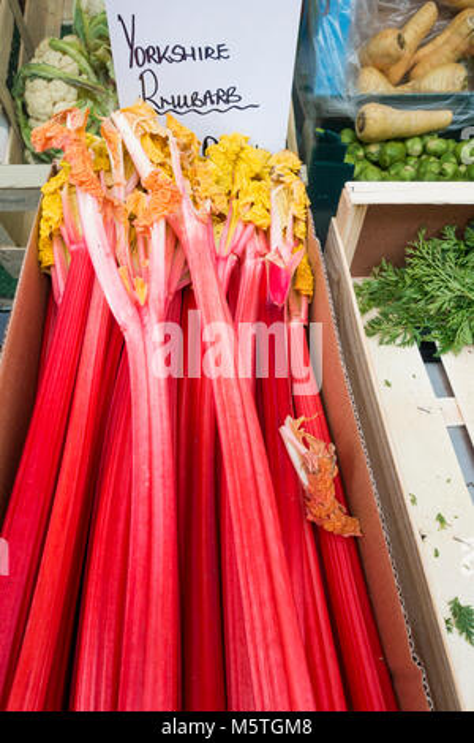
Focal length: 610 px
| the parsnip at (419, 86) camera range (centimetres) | 96 |
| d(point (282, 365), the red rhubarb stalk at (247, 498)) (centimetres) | 18 |
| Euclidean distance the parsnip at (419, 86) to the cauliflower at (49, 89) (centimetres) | 58 |
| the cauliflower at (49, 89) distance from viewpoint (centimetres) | 93 |
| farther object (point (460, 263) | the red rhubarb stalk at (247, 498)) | point (460, 263) |
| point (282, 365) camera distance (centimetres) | 64 |
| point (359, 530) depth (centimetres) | 56 |
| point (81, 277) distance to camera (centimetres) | 63 |
